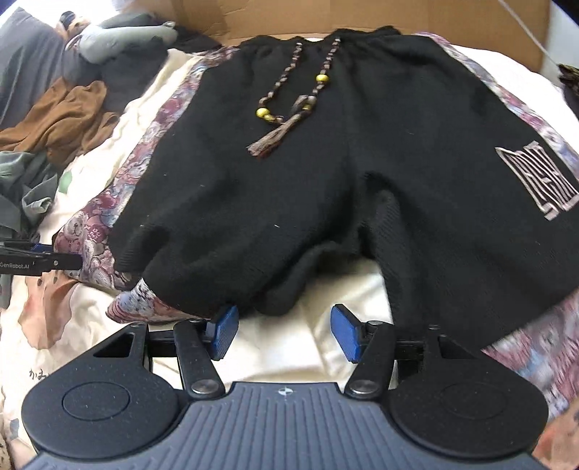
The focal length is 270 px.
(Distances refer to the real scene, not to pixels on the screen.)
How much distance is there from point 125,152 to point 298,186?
1.080 feet

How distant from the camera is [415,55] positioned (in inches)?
10.22

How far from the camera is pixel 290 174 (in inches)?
9.19

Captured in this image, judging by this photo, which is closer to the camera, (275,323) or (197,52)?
(275,323)

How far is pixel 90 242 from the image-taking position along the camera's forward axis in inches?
9.66

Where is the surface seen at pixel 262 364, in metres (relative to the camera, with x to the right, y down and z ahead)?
(-0.016, 0.082, 0.169)

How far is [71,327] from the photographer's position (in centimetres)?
21.6

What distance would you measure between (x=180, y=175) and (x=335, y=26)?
483mm

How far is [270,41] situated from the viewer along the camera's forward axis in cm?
34.0

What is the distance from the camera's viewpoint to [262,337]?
0.178 metres

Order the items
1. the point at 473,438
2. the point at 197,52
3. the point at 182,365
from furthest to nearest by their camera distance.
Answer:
1. the point at 197,52
2. the point at 182,365
3. the point at 473,438

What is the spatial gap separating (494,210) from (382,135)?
0.126 metres

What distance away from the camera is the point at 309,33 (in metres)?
0.481

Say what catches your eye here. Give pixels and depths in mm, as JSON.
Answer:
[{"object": "beaded drawstring", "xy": [263, 112], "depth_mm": 272}]

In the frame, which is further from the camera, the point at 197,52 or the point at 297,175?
the point at 197,52

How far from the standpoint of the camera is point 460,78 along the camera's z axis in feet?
0.777

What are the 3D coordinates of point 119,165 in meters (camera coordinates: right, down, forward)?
(-0.264, -0.125, 0.356)

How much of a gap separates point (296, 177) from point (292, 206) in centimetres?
3.9
